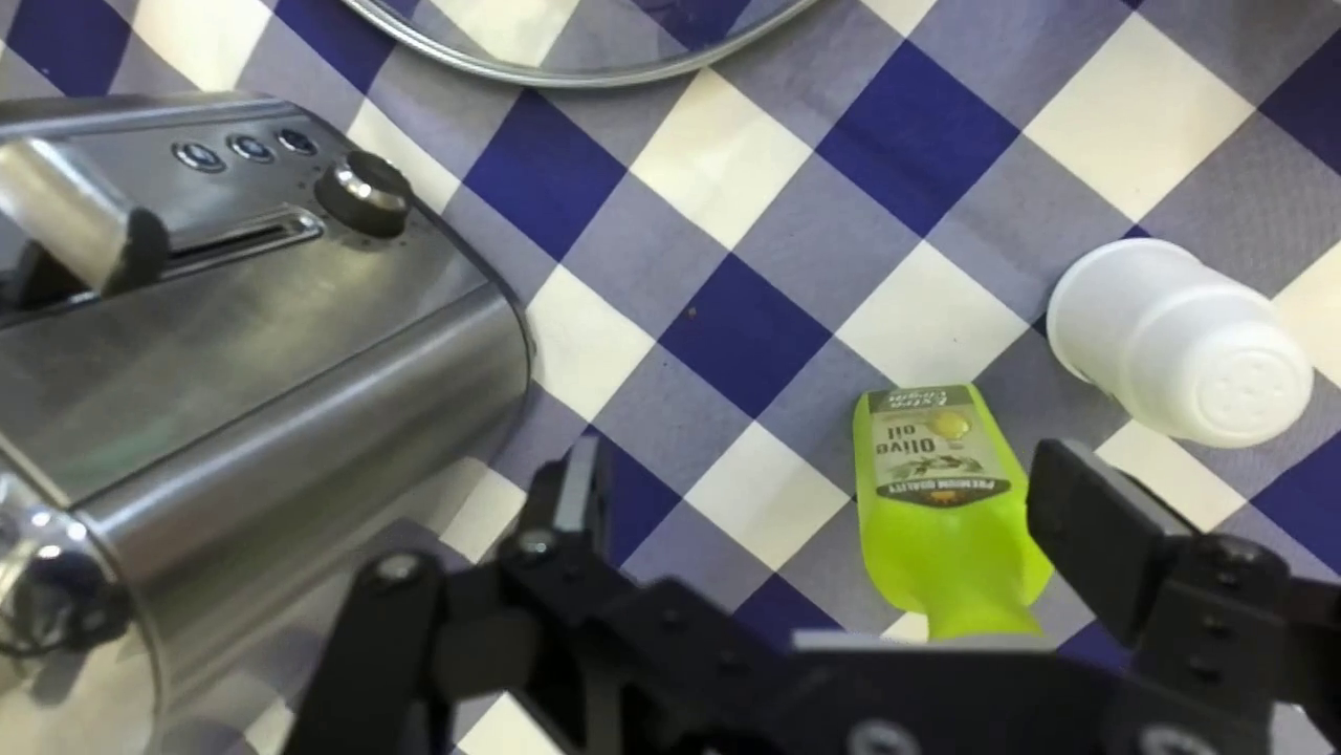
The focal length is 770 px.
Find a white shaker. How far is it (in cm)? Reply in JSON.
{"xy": [1180, 340], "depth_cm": 17.4}
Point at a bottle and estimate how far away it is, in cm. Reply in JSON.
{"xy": [938, 493], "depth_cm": 18.1}
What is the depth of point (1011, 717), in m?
0.086
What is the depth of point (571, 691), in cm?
11.4
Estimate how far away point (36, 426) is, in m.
0.129
